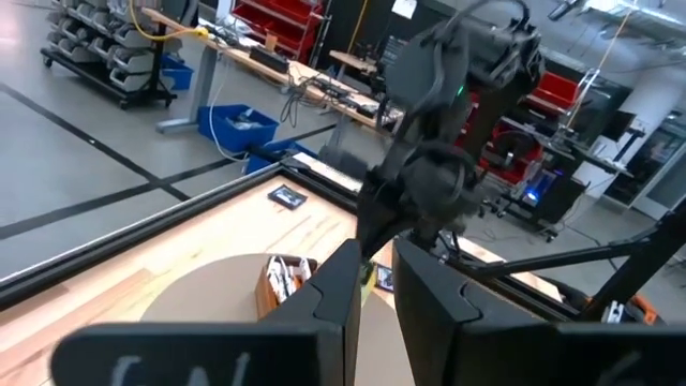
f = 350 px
The picture puts the point at [94, 127] at a depth of 2.29m.
Between the point at [604, 290] and the point at [302, 45], the one that lies farther from the camera is the point at [302, 45].
The distance between the camera and the point at [662, 70] comes out to 3.83m.
